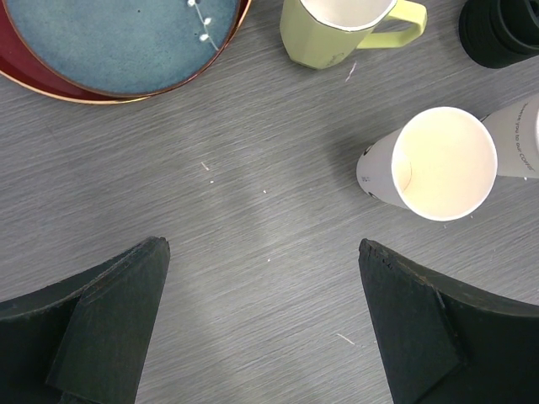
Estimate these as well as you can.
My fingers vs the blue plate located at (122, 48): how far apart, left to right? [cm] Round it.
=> Left by 14 cm.
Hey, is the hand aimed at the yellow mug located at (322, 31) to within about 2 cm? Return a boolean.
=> False
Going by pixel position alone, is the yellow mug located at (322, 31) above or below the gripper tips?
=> Above.
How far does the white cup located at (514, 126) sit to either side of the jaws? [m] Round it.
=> Right by 0.22 m.
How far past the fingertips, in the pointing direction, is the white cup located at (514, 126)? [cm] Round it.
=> About 15 cm.
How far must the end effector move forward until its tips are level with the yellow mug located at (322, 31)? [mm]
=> About 176 mm.
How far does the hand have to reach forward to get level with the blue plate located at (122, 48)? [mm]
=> About 232 mm.
